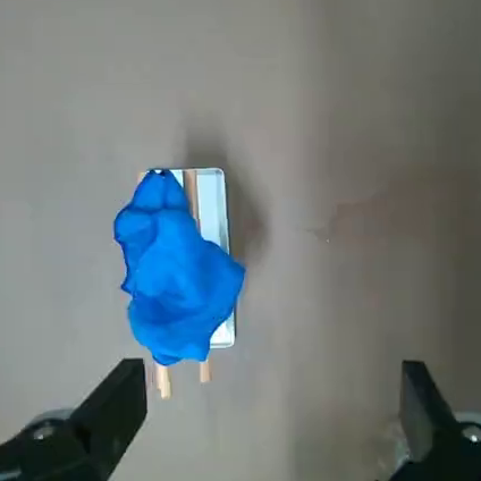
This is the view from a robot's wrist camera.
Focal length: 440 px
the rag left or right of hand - left
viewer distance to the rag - 425 mm
